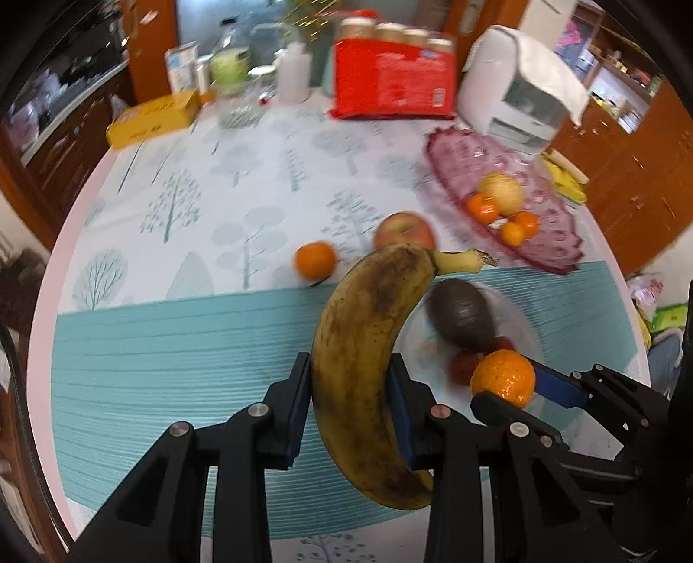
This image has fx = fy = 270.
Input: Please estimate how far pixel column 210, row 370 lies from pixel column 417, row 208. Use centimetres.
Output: It's about 30.0 cm.
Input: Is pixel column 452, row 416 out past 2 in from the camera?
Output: Yes.
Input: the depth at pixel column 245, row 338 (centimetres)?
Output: Looks like 22.2 cm.
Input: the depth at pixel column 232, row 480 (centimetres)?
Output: It's roughly 4.9 cm from the lens.
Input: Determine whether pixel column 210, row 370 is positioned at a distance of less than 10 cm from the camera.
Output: No.
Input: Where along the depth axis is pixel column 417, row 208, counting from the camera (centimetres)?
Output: That's 32.4 cm.
